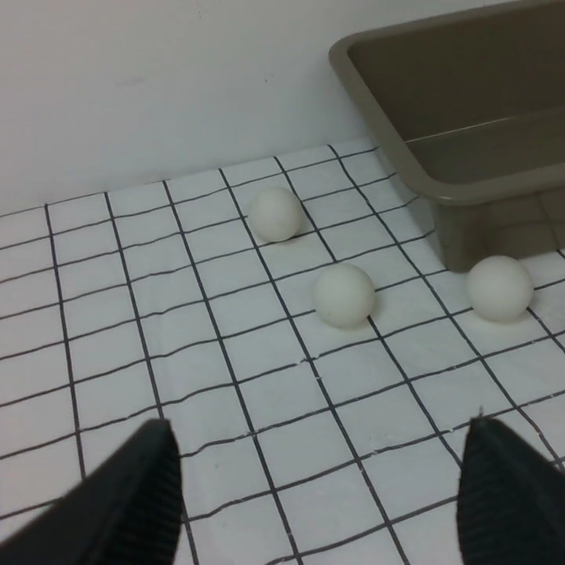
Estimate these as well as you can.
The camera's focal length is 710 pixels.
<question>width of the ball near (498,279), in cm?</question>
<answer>3.9</answer>
